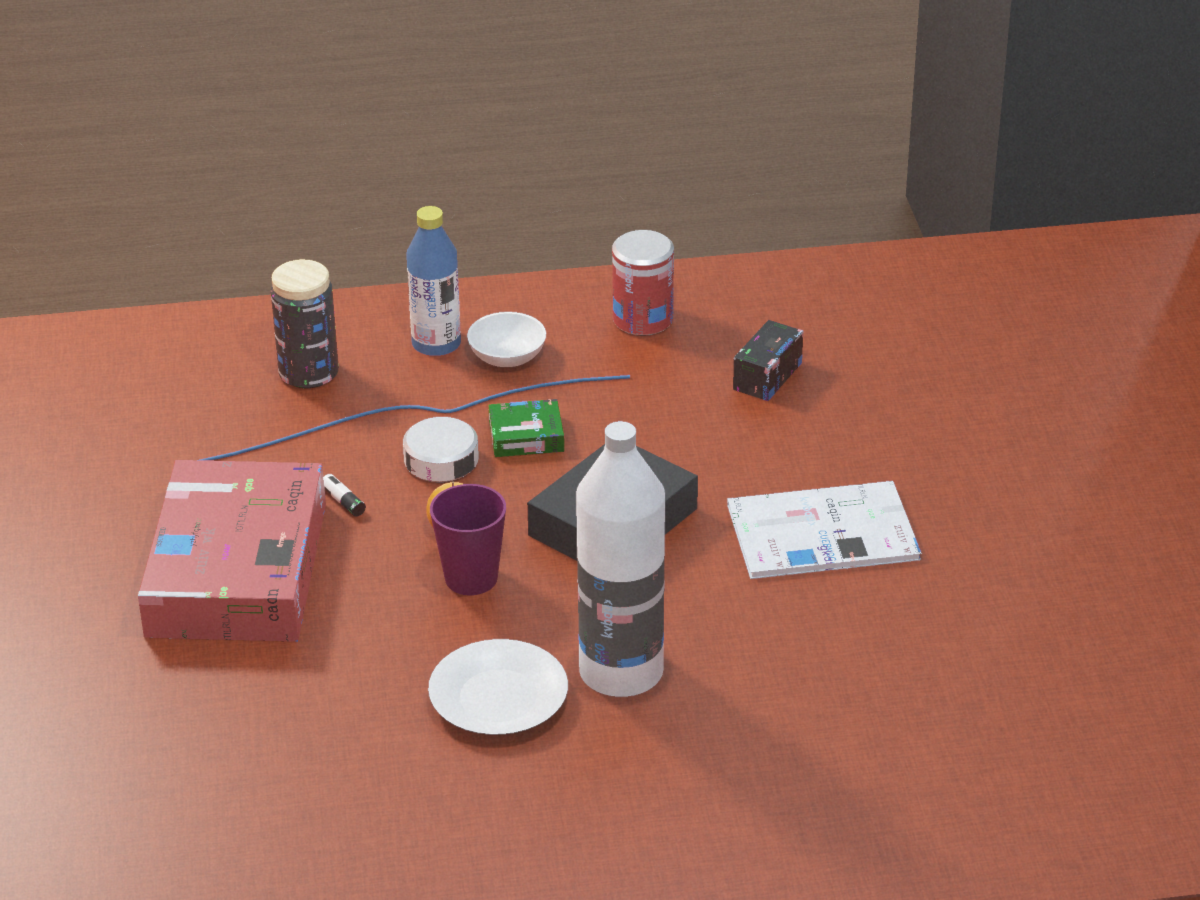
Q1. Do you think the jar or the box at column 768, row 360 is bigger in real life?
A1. The jar.

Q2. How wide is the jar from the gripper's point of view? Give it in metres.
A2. 0.07 m.

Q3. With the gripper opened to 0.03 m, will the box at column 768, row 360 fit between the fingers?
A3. No.

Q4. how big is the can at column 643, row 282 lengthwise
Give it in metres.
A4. 0.13 m.

